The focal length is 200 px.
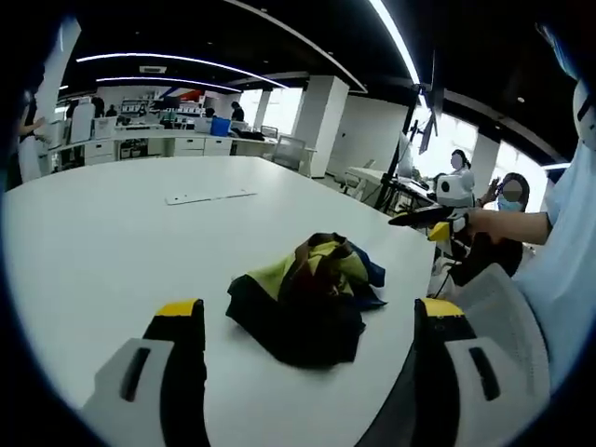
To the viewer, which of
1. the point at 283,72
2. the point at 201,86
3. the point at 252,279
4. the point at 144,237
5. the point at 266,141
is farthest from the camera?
the point at 201,86

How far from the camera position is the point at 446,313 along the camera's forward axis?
7.6cm

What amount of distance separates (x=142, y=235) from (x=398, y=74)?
431.0 cm

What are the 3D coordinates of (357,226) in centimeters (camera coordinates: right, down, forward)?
(15.4, 2.7, 59.4)

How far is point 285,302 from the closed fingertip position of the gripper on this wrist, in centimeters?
10.6

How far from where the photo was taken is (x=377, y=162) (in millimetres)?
4517

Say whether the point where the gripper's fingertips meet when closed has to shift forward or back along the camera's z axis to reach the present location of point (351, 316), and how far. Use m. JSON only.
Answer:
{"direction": "forward", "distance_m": 0.093}

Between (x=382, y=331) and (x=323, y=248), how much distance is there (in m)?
0.160

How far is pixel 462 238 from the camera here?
0.988ft

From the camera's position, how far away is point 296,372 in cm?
16.8

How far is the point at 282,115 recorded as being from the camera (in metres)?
5.141

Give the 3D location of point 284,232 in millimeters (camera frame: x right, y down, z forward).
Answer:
(-53, 33, 449)

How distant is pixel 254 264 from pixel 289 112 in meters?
5.653

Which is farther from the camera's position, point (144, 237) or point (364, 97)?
point (364, 97)

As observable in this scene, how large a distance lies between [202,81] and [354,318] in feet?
23.330

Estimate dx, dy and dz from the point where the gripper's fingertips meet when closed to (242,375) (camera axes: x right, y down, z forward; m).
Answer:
(-0.065, 0.114, 0.022)

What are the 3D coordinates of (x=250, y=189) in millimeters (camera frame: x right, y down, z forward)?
(-194, -98, 652)

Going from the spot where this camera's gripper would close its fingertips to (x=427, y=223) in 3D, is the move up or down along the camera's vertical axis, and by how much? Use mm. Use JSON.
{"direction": "up", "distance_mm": 40}

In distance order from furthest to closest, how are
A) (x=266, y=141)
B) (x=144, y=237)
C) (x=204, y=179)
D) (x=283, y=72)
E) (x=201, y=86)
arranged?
(x=201, y=86)
(x=283, y=72)
(x=266, y=141)
(x=204, y=179)
(x=144, y=237)

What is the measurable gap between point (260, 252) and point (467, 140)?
4.985 meters

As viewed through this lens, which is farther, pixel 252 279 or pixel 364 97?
pixel 364 97

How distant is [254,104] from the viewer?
5481 mm

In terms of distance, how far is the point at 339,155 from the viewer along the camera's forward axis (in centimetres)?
499.1

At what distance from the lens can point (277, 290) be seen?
0.227m

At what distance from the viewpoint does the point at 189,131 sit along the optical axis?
7.776 ft

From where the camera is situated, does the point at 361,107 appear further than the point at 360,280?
Yes

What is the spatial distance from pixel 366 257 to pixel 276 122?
5840 millimetres
